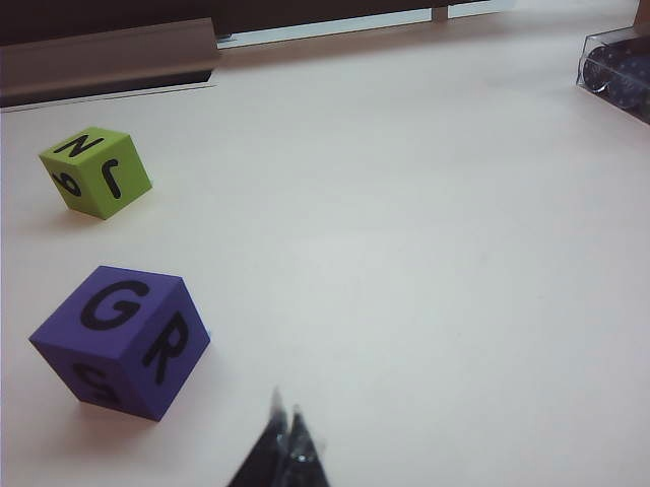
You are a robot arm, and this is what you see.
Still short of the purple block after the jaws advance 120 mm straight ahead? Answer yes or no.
No
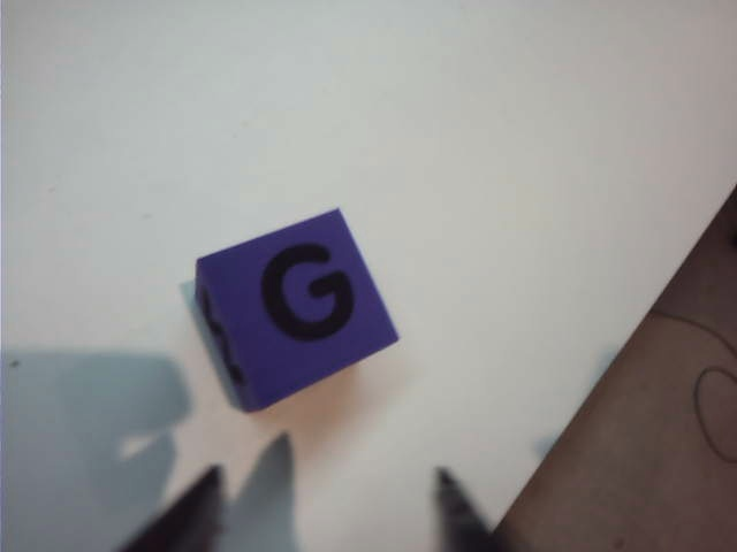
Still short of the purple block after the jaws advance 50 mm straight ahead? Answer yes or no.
Yes
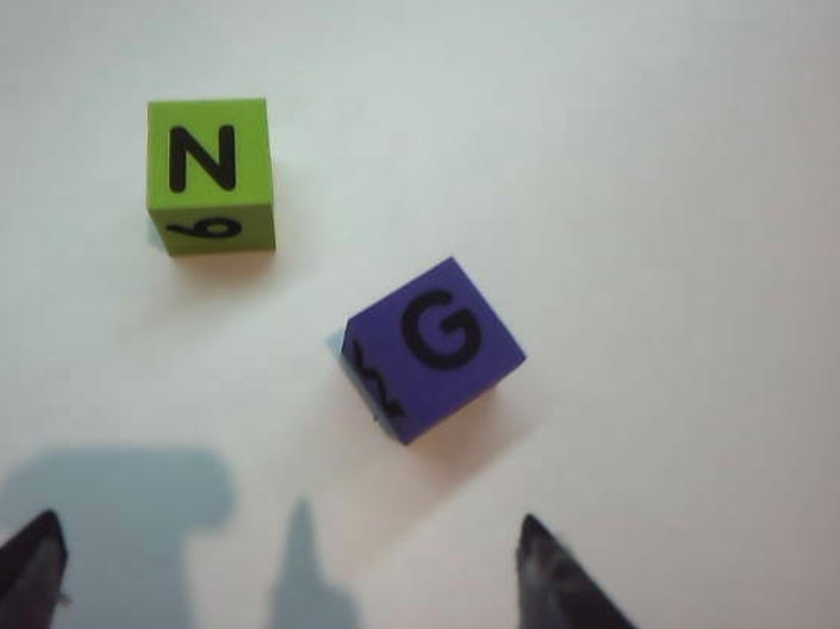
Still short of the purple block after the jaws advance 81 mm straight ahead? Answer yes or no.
Yes
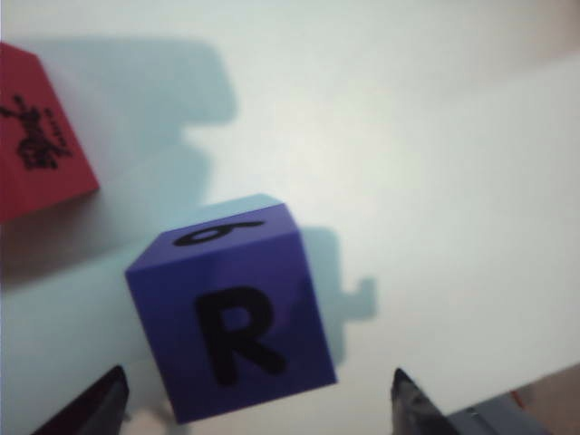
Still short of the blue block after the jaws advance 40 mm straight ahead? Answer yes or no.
No
